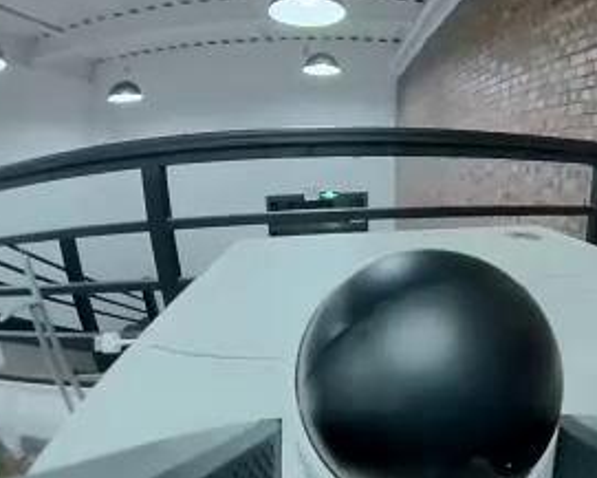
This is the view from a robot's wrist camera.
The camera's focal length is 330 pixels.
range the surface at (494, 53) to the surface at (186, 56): 5.27 m.
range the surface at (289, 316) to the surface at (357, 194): 5.79 m.
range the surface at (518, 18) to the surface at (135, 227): 2.19 m.
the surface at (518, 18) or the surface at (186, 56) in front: The surface at (518, 18).
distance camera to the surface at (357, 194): 5.95 m.
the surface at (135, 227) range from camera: 1.05 m.
